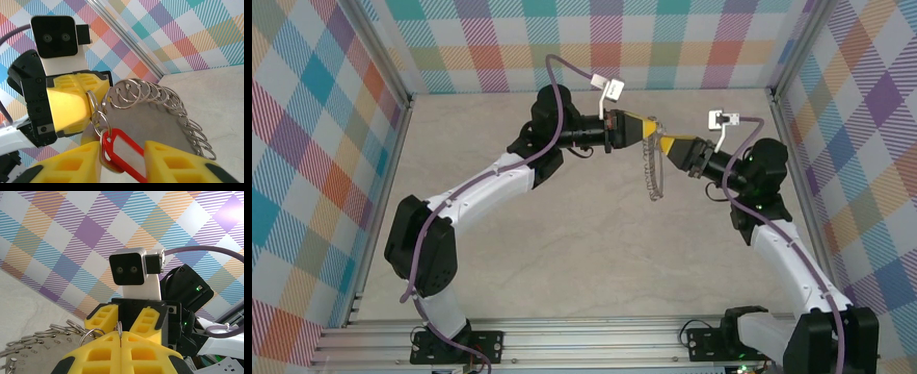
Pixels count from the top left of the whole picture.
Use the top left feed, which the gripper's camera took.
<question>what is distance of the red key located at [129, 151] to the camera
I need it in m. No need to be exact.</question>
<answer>0.09 m</answer>
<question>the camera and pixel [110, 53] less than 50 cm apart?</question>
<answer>nope</answer>
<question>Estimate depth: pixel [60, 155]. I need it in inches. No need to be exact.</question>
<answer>3 in</answer>
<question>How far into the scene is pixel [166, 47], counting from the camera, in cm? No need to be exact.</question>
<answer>75 cm</answer>
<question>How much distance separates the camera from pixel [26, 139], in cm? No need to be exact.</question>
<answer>28 cm</answer>
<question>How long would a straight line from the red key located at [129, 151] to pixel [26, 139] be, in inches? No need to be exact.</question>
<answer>11 in</answer>
